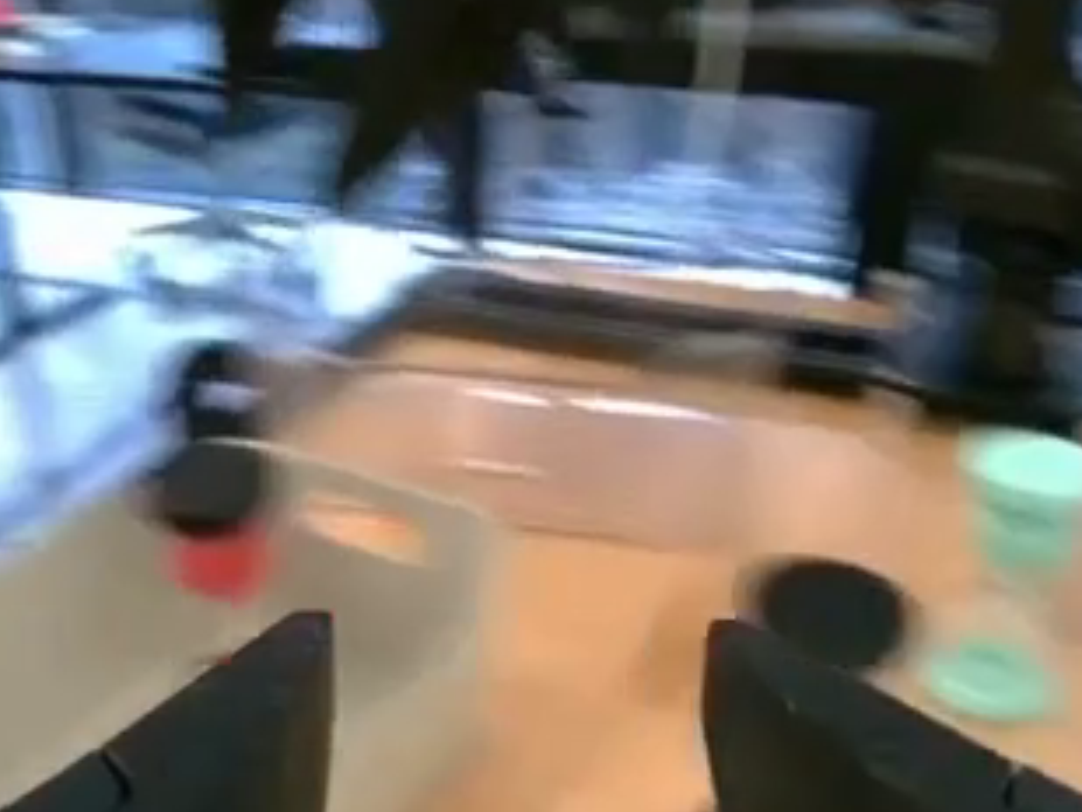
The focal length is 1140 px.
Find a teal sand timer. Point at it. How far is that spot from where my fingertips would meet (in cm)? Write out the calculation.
Where the fingertips would meet: pixel (514, 664), depth ≈ 11.0 cm
Teal sand timer: pixel (1041, 477), depth ≈ 37.7 cm
Forward = object depth - fingertip depth = 37.7 - 11.0 = 26.7 cm
Right of the fingertips ≈ 20.2 cm
Down from the fingertips ≈ -1.5 cm
Distance = √(forward² + right² + down²) = √(26.7² + 20.2² + (-1.5)²) = 33.5 cm
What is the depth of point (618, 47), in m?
1.12
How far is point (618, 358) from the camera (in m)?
0.72
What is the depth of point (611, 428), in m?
0.63
